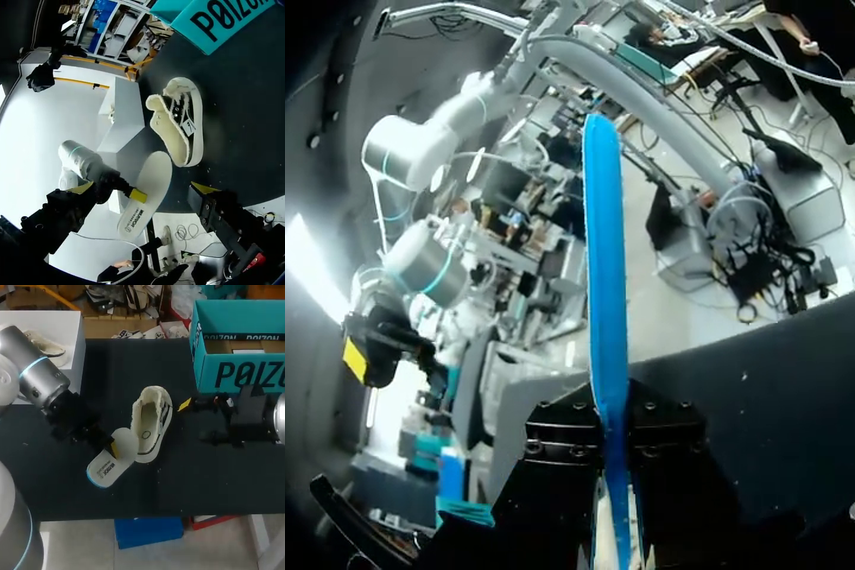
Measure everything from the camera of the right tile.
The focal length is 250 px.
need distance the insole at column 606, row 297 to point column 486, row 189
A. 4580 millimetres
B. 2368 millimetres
B. 2368 millimetres
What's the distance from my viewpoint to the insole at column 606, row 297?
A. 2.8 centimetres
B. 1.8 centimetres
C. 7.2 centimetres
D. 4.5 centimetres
C. 7.2 centimetres
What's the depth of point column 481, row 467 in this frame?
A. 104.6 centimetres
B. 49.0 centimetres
A. 104.6 centimetres
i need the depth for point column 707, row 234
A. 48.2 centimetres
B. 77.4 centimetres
B. 77.4 centimetres
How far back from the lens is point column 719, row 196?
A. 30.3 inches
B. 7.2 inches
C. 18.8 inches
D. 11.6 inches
A. 30.3 inches
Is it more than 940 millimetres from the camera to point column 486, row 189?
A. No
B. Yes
B. Yes
